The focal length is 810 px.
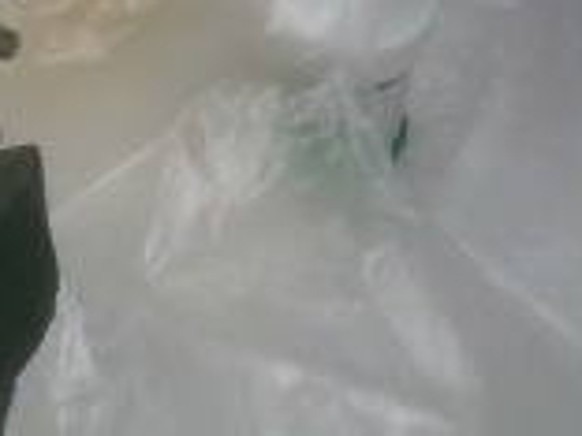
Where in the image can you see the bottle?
[367, 27]

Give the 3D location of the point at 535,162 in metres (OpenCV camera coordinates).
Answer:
(0.069, -0.016, 0.228)

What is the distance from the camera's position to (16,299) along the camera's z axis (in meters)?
0.086

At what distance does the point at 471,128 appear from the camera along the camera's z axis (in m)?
0.234

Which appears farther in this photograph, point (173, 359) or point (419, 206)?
point (419, 206)

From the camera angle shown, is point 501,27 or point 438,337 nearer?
point 438,337

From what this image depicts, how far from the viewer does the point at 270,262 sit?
0.675 ft

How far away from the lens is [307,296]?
204 millimetres

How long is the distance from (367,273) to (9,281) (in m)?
0.133

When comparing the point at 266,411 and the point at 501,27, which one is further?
the point at 501,27

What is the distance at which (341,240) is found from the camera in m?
0.211

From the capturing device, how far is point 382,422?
189 millimetres

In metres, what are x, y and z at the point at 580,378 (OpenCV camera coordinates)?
(0.068, 0.038, 0.197)

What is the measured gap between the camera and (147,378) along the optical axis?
0.191m

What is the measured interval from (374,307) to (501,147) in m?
0.064

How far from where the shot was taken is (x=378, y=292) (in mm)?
205

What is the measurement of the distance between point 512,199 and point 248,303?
0.078 m

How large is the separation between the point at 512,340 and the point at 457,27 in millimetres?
105
